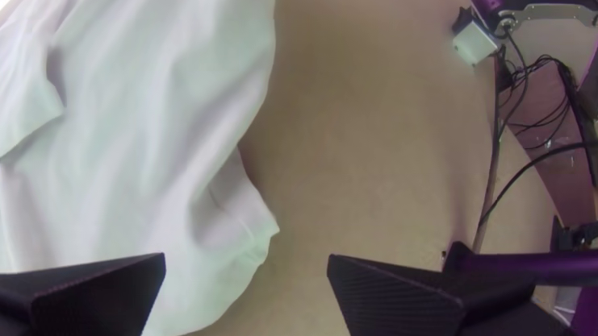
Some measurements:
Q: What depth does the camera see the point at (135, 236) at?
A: 181 mm
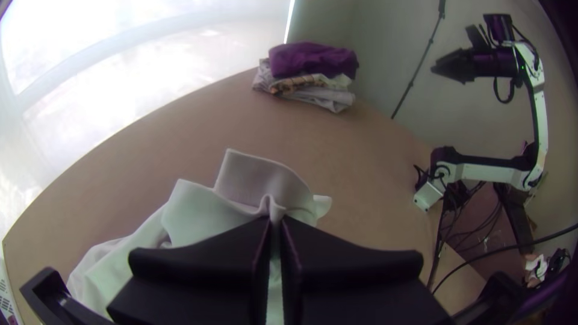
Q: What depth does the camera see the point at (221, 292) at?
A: 39 mm
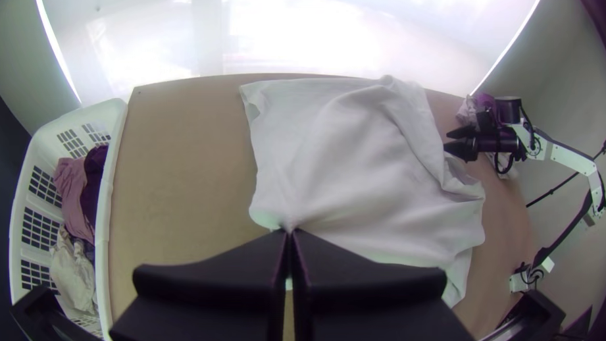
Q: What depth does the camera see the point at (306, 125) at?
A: 419 mm
